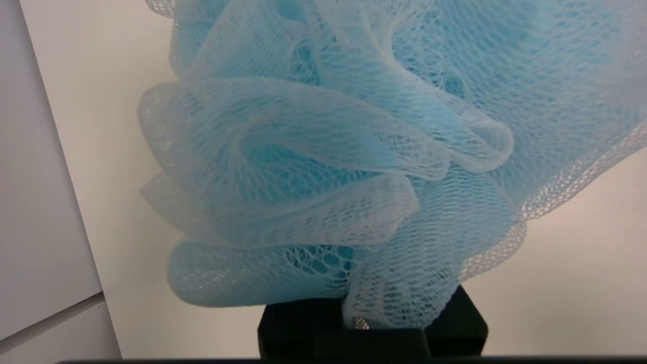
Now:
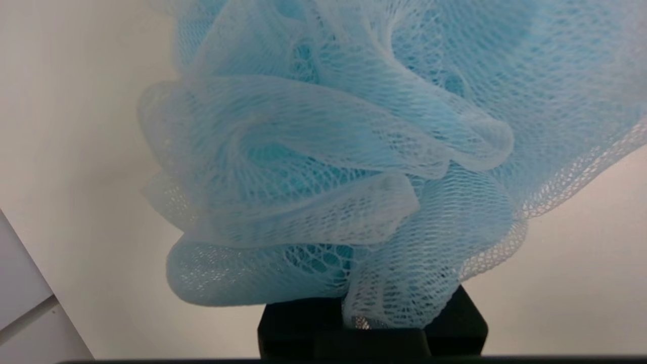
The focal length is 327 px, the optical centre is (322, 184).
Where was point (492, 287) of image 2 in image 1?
[489, 287]
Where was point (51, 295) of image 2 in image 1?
[100, 291]
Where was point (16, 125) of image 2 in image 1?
[110, 141]
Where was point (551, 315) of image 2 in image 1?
[544, 316]
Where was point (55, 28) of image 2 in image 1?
[159, 73]
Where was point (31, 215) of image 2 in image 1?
[101, 216]
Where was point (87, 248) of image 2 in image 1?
[142, 247]
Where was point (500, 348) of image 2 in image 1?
[499, 348]
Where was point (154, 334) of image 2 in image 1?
[184, 333]
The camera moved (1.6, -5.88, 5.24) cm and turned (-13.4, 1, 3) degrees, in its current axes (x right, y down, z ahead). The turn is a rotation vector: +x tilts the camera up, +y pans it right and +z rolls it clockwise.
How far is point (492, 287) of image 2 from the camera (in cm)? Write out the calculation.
Same point in image 1: (489, 287)
Lens distortion: small
With the camera's turn undone = (489, 287) rotated by (13.4, -1, -3) degrees = (478, 199)
Shift in y = 199 - 287 = -88 px
Pixels from centre = 199 - 184 = 15 px
Depth = (focal length × move down - pixels from centre × move ahead) / shift = (327 × (-5.88) - 15 × 5.24) / (-88) = (-1922.76 - 78.6) / (-88) = -2001.36 / (-88) = 22.7 cm
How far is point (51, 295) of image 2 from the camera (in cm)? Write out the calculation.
Same point in image 1: (100, 291)
Lens distortion: small
With the camera's turn undone = (100, 291) rotated by (13.4, -1, -3) degrees = (107, 223)
Shift in y = 223 - 295 = -72 px
Pixels from centre = 223 - 184 = 39 px
Depth = (focal length × move down - pixels from centre × move ahead) / shift = (327 × (-5.88) - 39 × 5.24) / (-72) = (-1922.76 - 204.36) / (-72) = -2127.12 / (-72) = 29.5 cm
